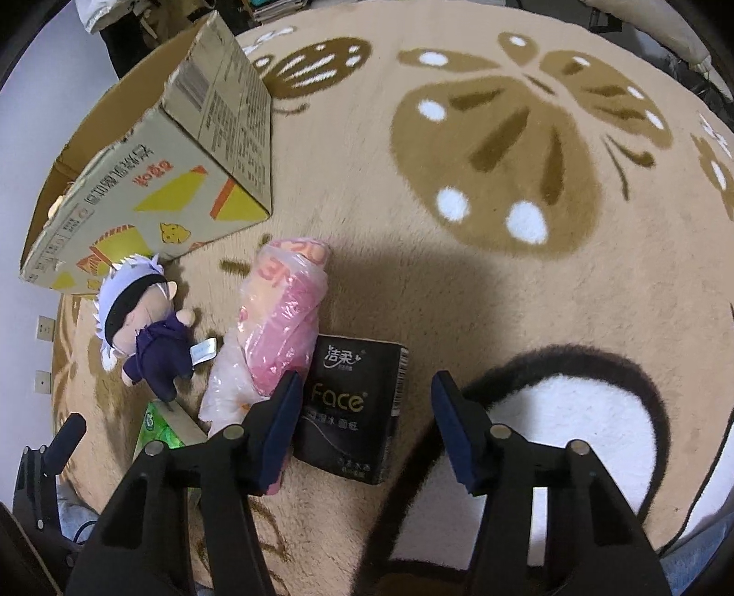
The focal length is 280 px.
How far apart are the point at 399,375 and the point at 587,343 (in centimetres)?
10.6

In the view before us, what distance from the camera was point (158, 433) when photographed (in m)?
0.121

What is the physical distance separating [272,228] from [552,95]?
0.249 metres

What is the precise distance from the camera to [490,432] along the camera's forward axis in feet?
0.220

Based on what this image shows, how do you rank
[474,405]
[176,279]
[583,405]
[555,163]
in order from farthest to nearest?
[176,279] → [555,163] → [583,405] → [474,405]

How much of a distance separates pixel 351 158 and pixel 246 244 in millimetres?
89

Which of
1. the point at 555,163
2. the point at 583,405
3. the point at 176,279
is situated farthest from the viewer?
the point at 176,279

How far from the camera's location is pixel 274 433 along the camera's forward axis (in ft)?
0.249

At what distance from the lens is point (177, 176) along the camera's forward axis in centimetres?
11.0

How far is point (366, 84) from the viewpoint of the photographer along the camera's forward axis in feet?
0.612

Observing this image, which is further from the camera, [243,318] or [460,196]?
[460,196]

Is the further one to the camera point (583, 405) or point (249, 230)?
point (249, 230)

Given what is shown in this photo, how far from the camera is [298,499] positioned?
0.415 feet

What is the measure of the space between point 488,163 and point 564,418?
0.155 m

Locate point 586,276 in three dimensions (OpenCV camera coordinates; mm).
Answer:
(125, -13, 126)

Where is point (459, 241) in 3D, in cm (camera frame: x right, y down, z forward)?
(5.0, -3.1, 14.6)

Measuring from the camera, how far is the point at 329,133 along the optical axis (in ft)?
0.590

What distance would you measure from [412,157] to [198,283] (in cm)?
16.7

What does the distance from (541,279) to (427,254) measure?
0.212ft

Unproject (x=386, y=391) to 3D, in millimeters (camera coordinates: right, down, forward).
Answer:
(8, 39, 114)

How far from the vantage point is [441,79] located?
6.87 inches

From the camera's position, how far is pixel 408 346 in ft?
0.453

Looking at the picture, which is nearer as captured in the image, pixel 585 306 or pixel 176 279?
pixel 585 306
